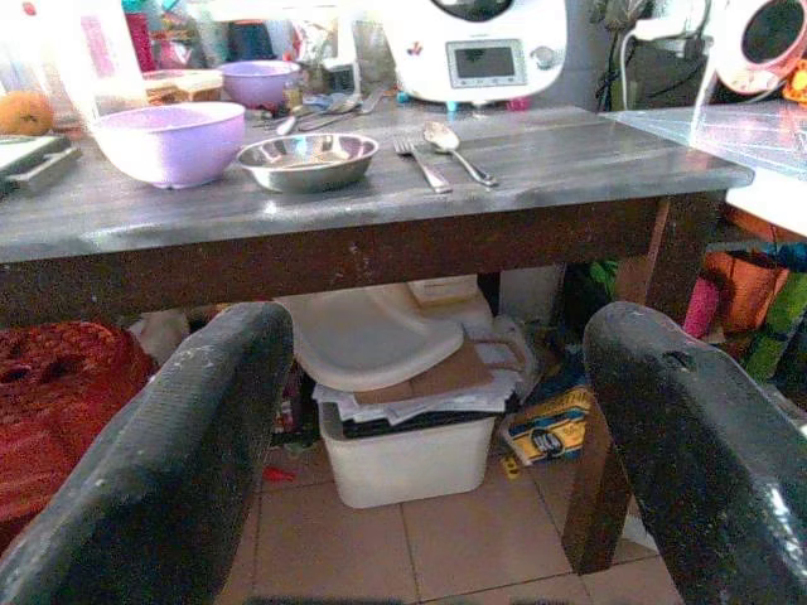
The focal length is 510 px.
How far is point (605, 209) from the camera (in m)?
0.50
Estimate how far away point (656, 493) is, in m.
0.07
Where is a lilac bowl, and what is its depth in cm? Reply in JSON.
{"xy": [180, 145], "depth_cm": 45.6}
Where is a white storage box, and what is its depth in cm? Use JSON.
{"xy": [441, 460], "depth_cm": 95.4}
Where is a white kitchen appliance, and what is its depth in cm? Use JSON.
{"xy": [460, 51], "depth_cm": 78.6}
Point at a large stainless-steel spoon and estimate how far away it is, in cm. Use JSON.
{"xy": [438, 132], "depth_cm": 59.0}
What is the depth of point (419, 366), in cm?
93.0
